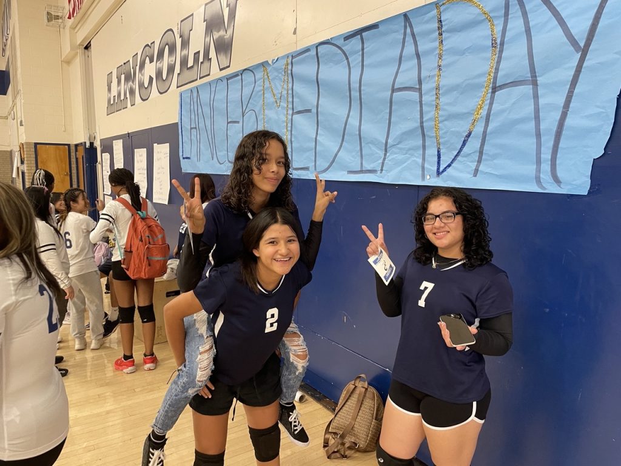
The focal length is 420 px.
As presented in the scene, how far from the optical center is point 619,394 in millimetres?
1412

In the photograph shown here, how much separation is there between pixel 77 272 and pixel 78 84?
6915 mm

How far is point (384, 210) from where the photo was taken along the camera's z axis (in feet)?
7.37

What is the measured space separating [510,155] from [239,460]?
199cm

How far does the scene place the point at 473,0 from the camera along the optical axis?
1.70m

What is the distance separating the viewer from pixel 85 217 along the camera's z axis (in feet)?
11.3

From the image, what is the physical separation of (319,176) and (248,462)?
167cm

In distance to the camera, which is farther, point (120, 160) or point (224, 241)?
point (120, 160)

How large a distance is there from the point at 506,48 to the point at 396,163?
2.28ft

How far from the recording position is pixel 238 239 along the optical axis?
1.52 meters

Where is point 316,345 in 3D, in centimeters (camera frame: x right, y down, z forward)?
(4, 77, 287)

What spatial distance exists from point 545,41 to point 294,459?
2241mm

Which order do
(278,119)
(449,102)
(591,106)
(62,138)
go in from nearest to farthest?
(591,106) → (449,102) → (278,119) → (62,138)

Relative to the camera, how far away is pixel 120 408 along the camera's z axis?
8.99ft

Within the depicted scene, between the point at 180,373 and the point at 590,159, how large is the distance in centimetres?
161

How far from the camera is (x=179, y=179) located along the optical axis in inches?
177

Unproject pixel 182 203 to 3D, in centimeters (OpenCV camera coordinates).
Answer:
(-136, -31, 444)

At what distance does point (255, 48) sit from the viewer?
3209mm

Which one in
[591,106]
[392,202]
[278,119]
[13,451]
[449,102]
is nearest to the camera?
[13,451]

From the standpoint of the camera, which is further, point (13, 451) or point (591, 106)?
point (591, 106)

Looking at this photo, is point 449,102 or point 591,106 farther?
point 449,102

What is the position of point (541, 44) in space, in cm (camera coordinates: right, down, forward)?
(83, -68, 150)

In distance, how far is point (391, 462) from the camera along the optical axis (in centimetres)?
154
